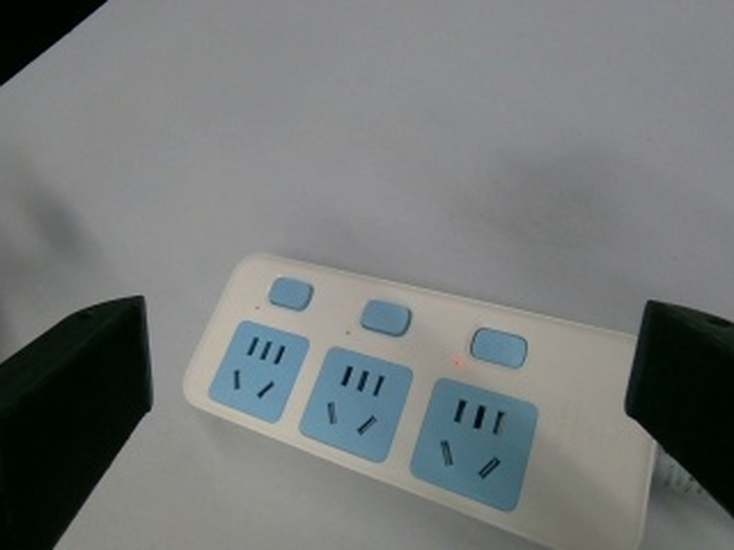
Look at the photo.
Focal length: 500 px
Taking depth into account, what's the distance between the spot at pixel column 668, row 221 and the strip at column 402, row 397 in mm? A rough figure will do. 132 mm
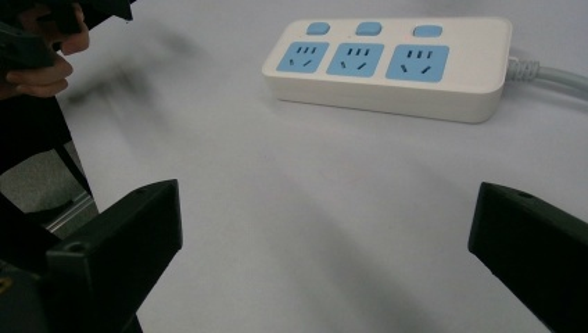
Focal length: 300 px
Taking depth into account, what's the distance between the spot at pixel column 437, row 196 and the spot at pixel column 32, row 20 in mm? A rough figure will do. 374 mm
